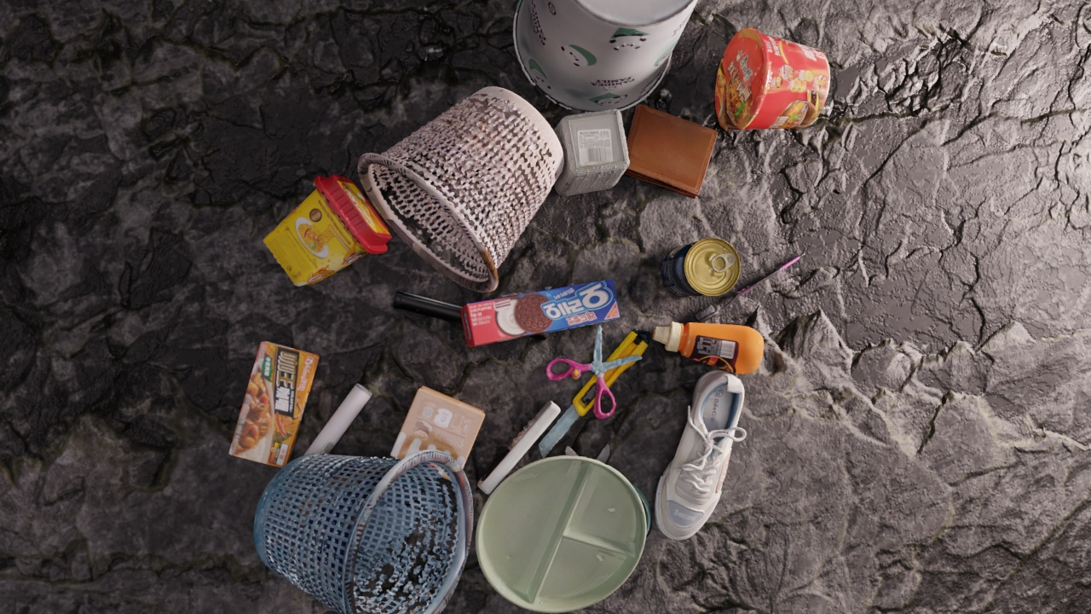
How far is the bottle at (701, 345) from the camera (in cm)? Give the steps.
Edge pixels: (653, 339), (763, 351)
Physical size across the line of sight ≈ 15.4 cm
Apparent size = √((763 - 653)² + (351 - 339)²) = 111 px
Focal length ≈ 780 px
Depth = focal length × physical size / apparent size = 780 × 15.4 / 111 = 108.2 cm
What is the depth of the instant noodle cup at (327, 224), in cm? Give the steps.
Edge pixels: (281, 267), (370, 202)
Physical size across the line of sight ≈ 14.2 cm
Apparent size = √((370 - 281)² + (267 - 202)²) = 110 px
Depth = focal length × physical size / apparent size = 780 × 14.2 / 110 = 100.7 cm
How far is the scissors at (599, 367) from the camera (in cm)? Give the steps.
Edge pixels: (551, 360), (615, 411)
Physical size across the line of sight ≈ 11.2 cm
Apparent size = √((615 - 551)² + (411 - 360)²) = 82 px
Depth = focal length × physical size / apparent size = 780 × 11.2 / 82 = 106.5 cm
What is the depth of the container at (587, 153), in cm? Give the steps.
Edge pixels: (591, 112), (591, 192)
Physical size across the line of sight ≈ 10.6 cm
Apparent size = 192 - 112 = 80 px
Depth = focal length × physical size / apparent size = 780 × 10.6 / 80 = 103.3 cm
